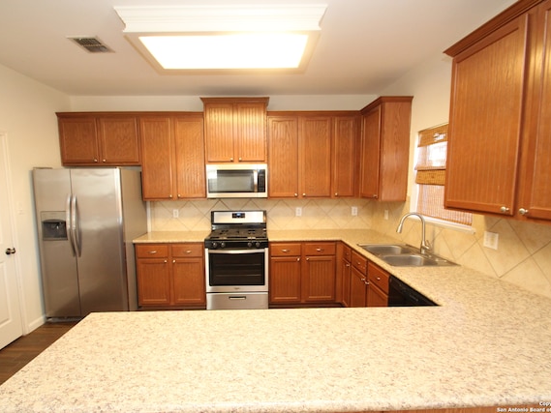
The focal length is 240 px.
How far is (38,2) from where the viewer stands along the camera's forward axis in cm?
148

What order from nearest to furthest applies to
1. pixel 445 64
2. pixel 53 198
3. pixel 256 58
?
1. pixel 256 58
2. pixel 445 64
3. pixel 53 198

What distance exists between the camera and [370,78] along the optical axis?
2.75 m

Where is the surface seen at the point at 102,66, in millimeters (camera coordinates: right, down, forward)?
(-1693, -1369, 2300)

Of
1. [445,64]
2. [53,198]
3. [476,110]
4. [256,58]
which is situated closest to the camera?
[476,110]

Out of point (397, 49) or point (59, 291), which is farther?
point (59, 291)

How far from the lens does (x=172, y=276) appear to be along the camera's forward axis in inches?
111

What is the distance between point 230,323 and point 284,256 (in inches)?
72.1

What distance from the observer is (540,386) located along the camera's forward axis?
759mm

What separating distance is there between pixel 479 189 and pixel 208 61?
1886mm

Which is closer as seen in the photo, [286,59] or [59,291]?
[286,59]

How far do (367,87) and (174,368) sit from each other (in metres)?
3.35

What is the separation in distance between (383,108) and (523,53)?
144 centimetres

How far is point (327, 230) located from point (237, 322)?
2.41 meters

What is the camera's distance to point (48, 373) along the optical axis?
779 millimetres

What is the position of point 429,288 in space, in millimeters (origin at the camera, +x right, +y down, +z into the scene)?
(937, 502, 1488)

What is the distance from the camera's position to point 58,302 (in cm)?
261

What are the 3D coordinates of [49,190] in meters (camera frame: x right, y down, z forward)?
(-2.40, -0.18, 2.49)

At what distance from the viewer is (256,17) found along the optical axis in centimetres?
150

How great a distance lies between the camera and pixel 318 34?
146 cm

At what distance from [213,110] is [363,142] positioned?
6.11ft

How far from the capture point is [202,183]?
3008 millimetres
